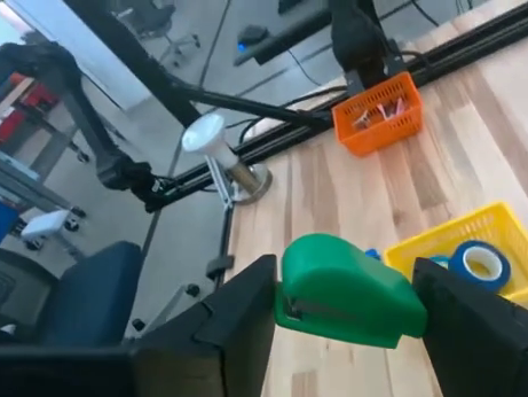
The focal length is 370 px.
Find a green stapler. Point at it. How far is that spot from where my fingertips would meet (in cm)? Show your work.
Where the fingertips would meet: pixel (346, 271), depth ≈ 10.9 cm
Green stapler: pixel (347, 290), depth ≈ 9.3 cm
Ahead = object depth − fingertip depth = 9.3 − 10.9 = -1.6 cm
Right of the fingertips ≈ -0.1 cm
Down from the fingertips ≈ 0.2 cm
Straight-line distance = √(ahead² + right² + down²) = √((-1.6)² + (-0.1)² + 0.2²) = 1.6 cm
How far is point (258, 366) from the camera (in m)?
0.083
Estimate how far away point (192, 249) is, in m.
2.216
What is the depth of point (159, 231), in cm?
254.0
